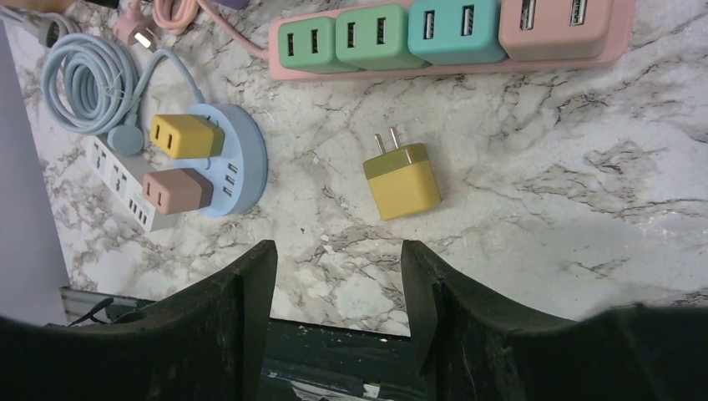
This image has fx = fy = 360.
[request] To tow the white power strip further from the centre of the photo, which side of it should the rope be tied to, right or left?
[reply] left
[request] Seen from the wrist camera, if the arm fetches the white power strip and brings it back to the gripper's starting point, is the trip back a move to the left?
[reply] no
